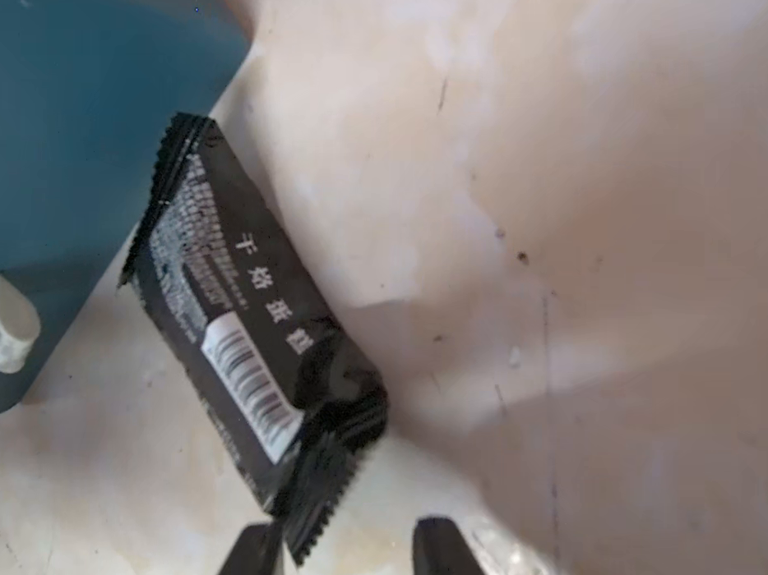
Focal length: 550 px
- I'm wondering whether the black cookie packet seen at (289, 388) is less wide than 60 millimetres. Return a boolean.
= true
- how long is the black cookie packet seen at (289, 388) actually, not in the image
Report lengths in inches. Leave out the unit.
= 3.1
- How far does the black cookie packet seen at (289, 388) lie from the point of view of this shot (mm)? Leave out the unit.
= 109
